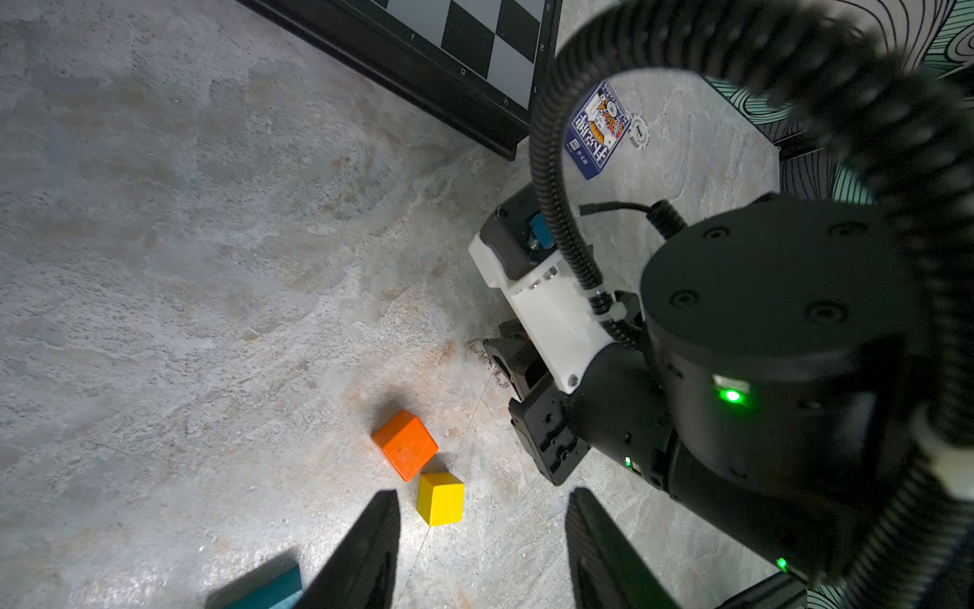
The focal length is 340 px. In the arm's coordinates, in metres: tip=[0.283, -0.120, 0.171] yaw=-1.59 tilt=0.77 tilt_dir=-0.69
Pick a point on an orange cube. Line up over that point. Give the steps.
Orange cube: pixel (405, 445)
Where the gripper would land: (359, 412)
Offset right in the picture ≈ 0.023 m
Offset up in the picture ≈ -0.018 m
Picture right, in the arm's axes = (cos(yaw), sin(yaw)) = (cos(-1.59), sin(-1.59)) = (-0.019, -1.000)
Picture up, in the arm's axes = (-sin(yaw), cos(yaw)) = (1.000, -0.019)
Move = offset right × picture right + offset up × picture up = 0.023 × (-0.019, -1.000) + (-0.018) × (1.000, -0.019) = (-0.018, -0.023) m
New position = tip + move = (0.283, -0.120) + (-0.018, -0.023) = (0.265, -0.143) m
Length of the move = √((-0.018)² + (-0.023)²) = 0.029 m
Already lined up (within 0.02 m)? 0.029 ≥ 0.02, so no
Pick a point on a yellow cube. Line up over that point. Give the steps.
Yellow cube: pixel (440, 498)
Where the gripper would land: (359, 412)
Offset right in the picture ≈ 0.051 m
Offset up in the picture ≈ -0.055 m
Picture right, in the arm's axes = (cos(yaw), sin(yaw)) = (cos(-1.59), sin(-1.59)) = (-0.019, -1.000)
Picture up, in the arm's axes = (-sin(yaw), cos(yaw)) = (1.000, -0.019)
Move = offset right × picture right + offset up × picture up = 0.051 × (-0.019, -1.000) + (-0.055) × (1.000, -0.019) = (-0.056, -0.050) m
New position = tip + move = (0.283, -0.120) + (-0.056, -0.050) = (0.227, -0.170) m
Length of the move = √((-0.056)² + (-0.050)²) = 0.075 m
Already lined up (within 0.02 m)? 0.075 ≥ 0.02, so no
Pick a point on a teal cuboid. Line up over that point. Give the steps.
Teal cuboid: pixel (269, 589)
Where the gripper would land: (359, 412)
Offset right in the picture ≈ -0.048 m
Offset up in the picture ≈ -0.090 m
Picture right, in the arm's axes = (cos(yaw), sin(yaw)) = (cos(-1.59), sin(-1.59)) = (-0.019, -1.000)
Picture up, in the arm's axes = (-sin(yaw), cos(yaw)) = (1.000, -0.019)
Move = offset right × picture right + offset up × picture up = -0.048 × (-0.019, -1.000) + (-0.090) × (1.000, -0.019) = (-0.089, 0.050) m
New position = tip + move = (0.283, -0.120) + (-0.089, 0.050) = (0.194, -0.070) m
Length of the move = √((-0.089)² + 0.050²) = 0.102 m
Already lined up (within 0.02 m)? 0.102 ≥ 0.02, so no
